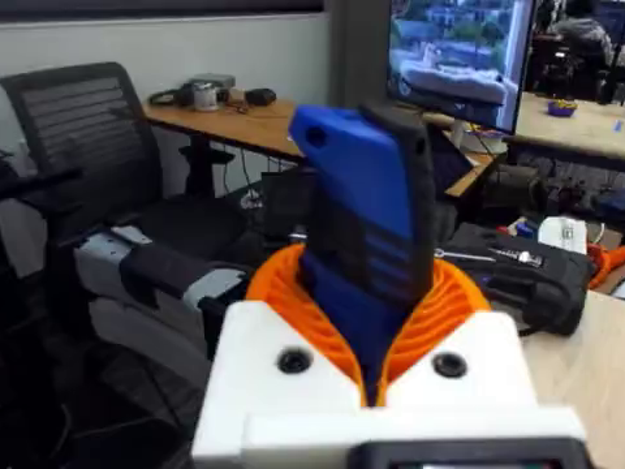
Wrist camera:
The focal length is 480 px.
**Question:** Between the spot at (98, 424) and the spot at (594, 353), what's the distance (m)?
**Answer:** 1.35 metres

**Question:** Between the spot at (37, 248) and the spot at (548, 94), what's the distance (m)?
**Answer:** 2.57 metres

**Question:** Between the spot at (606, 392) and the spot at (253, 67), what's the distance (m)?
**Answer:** 2.27 metres

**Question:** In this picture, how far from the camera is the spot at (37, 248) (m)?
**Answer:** 1.94 metres

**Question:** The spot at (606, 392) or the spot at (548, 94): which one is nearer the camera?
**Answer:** The spot at (606, 392)

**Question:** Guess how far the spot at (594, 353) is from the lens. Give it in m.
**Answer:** 0.65 metres

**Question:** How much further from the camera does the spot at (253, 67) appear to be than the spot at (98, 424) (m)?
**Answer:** 1.02 metres

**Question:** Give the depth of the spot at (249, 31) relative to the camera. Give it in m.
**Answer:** 2.39 metres

